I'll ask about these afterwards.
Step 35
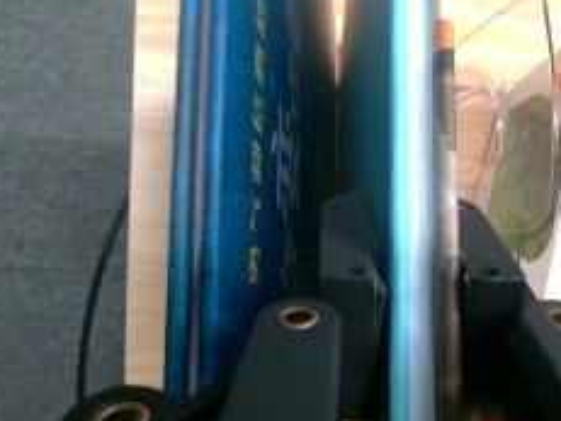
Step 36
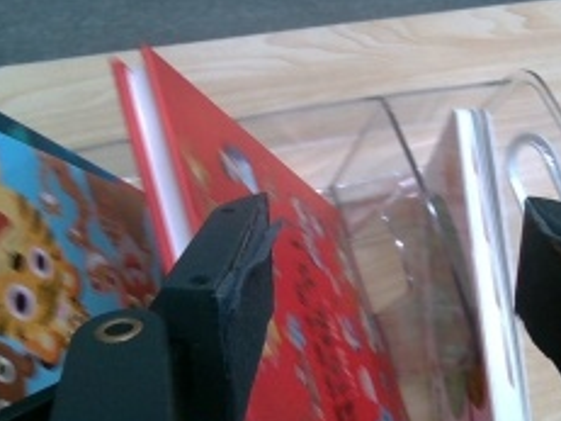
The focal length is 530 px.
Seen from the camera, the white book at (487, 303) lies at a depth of 23.5 cm.
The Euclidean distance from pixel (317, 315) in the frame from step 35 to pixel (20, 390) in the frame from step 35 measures 96.3 cm.
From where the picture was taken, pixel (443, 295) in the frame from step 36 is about 26.9 cm away.
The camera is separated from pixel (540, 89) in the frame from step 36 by 26.5 cm.
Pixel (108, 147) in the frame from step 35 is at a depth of 97.4 cm.
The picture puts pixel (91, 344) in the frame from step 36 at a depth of 7.1 cm.
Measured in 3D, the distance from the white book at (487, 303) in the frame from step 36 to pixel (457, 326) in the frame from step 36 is 2.7 cm.
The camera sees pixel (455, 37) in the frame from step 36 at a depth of 45.6 cm.
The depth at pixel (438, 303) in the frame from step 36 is 27.8 cm.
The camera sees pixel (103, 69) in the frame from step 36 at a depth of 39.7 cm.
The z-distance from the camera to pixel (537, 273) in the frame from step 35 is 27.3 cm.
